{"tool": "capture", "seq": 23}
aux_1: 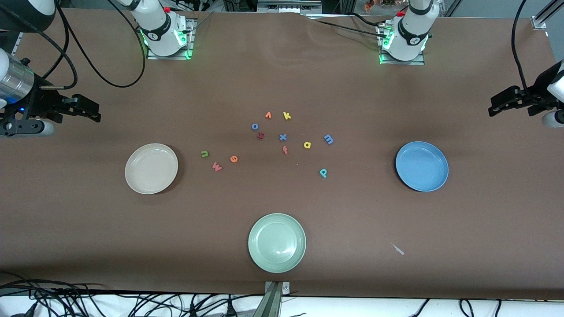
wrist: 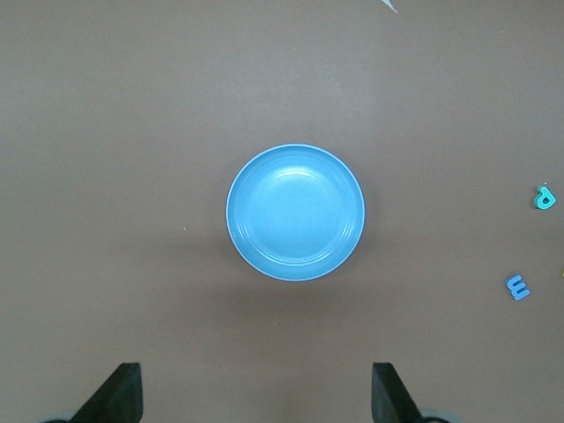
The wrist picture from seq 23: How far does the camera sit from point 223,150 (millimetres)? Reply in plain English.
The z-distance from the camera to point 223,150 is 569 mm.

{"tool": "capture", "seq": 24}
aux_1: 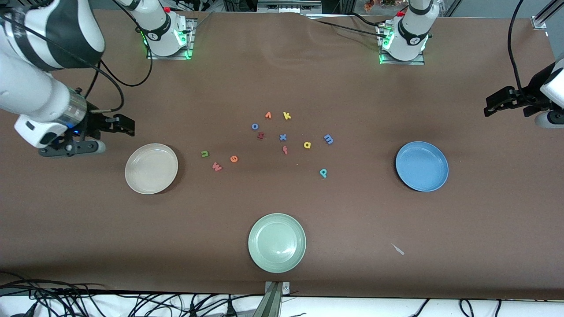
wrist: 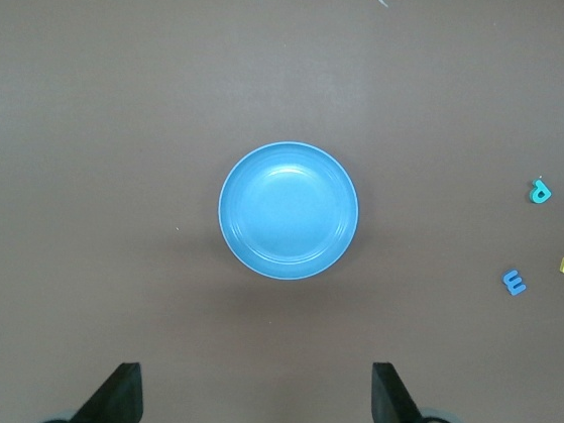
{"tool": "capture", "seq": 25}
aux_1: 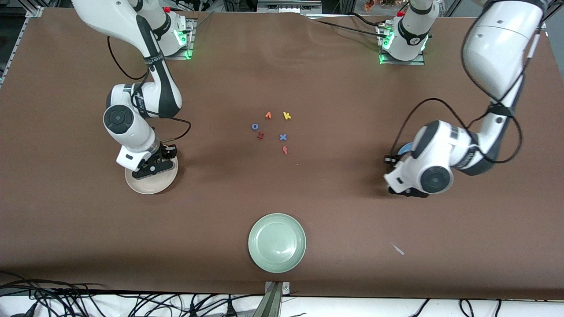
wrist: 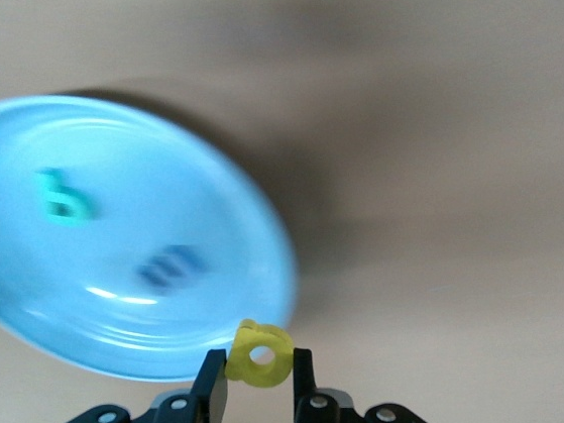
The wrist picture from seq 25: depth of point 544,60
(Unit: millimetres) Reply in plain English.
From the lens, point 544,60 is about 166 mm away.

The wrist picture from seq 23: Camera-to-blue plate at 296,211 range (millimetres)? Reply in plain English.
In camera coordinates, the blue plate at 296,211 has a depth of 574 mm.

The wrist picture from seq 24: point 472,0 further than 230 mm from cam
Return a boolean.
true

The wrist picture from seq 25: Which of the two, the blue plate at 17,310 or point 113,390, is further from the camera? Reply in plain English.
Between the blue plate at 17,310 and point 113,390, the one lying at greater depth is point 113,390.

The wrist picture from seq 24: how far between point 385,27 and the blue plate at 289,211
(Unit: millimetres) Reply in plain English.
From point 385,27 to the blue plate at 289,211 it is 286 mm.

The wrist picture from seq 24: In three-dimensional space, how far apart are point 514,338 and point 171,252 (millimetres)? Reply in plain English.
The Euclidean distance from point 514,338 to point 171,252 measures 549 mm.

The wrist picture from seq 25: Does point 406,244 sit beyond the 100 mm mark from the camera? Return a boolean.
true

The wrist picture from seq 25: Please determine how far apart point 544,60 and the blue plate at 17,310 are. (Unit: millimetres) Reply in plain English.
The direct distance between point 544,60 and the blue plate at 17,310 works out to 317 mm.

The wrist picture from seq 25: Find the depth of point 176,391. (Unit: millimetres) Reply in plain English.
In camera coordinates, point 176,391 has a depth of 312 mm.

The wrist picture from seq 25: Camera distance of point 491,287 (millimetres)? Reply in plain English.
From where the picture was taken, point 491,287 is about 234 mm away.

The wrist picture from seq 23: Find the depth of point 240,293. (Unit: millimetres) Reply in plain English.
Measured from the camera, point 240,293 is 599 mm away.

